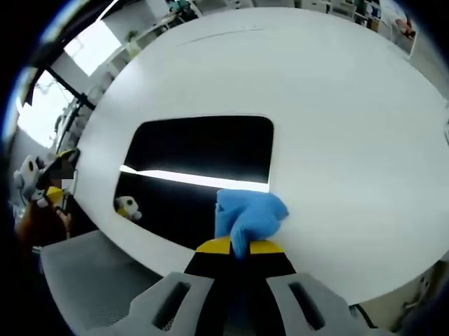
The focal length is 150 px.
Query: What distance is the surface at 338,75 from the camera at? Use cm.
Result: 16.4 centimeters.
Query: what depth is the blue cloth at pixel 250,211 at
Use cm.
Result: I'd say 10.0 centimeters.
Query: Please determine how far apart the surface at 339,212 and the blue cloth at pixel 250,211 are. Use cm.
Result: The distance is about 9.5 centimeters.
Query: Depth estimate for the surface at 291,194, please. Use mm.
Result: I'd estimate 132 millimeters.
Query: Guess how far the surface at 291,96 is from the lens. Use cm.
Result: Depth: 16.8 centimeters.
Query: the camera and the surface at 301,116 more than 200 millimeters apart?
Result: no
